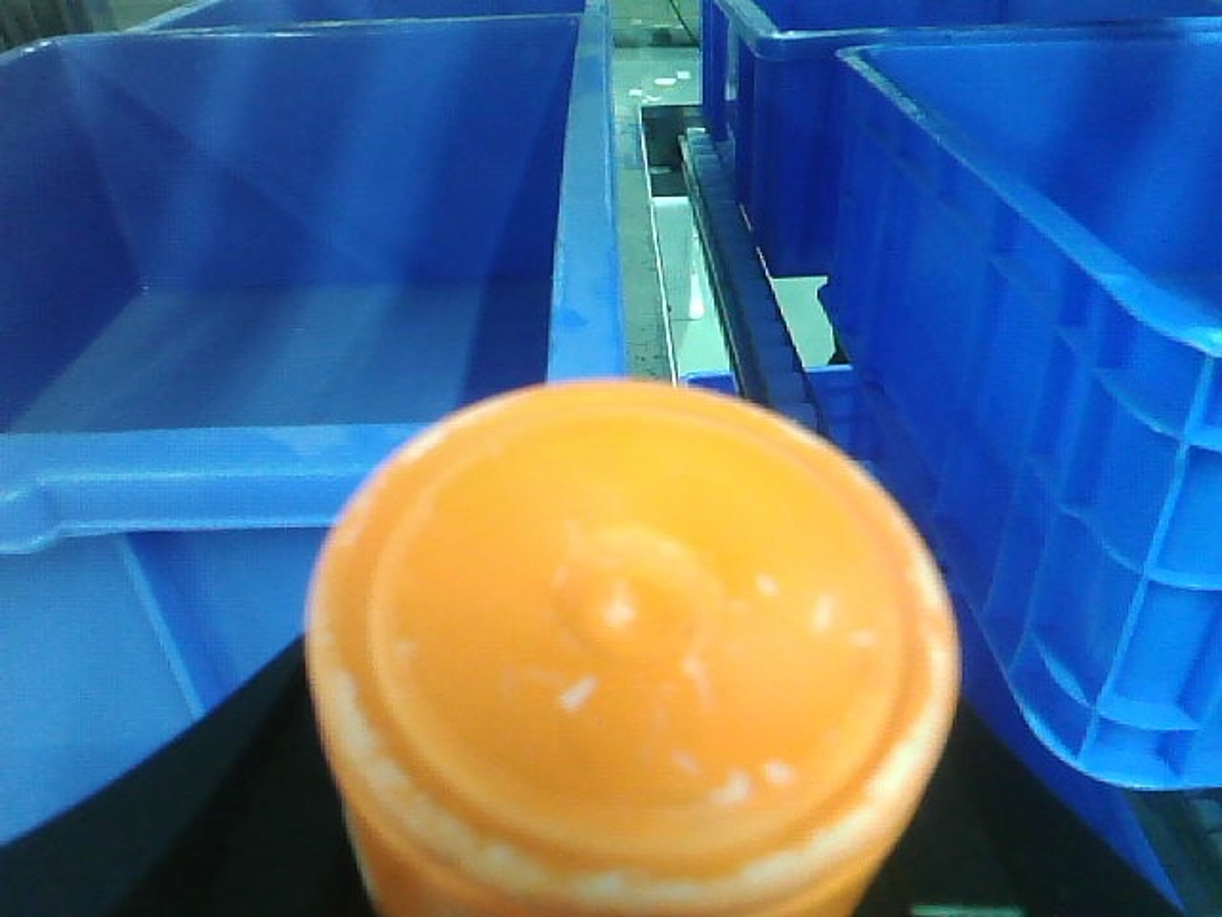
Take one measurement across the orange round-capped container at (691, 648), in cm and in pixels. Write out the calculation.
True size ≈ 5.2 cm
Edges: (306, 648), (957, 648)
Apparent size = 957 − 306 = 651 px
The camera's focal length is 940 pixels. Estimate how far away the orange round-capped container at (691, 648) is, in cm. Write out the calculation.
Depth = focal length × true size ÷ apparent size = 940 × 5.2 ÷ 651 = 7.5 cm
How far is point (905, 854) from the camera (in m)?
0.077
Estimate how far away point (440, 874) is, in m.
0.066
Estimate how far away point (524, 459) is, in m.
0.082
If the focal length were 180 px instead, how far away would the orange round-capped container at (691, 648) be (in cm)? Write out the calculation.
Depth = focal length × true size ÷ apparent size = 180 × 5.2 ÷ 651 = 1.4 cm
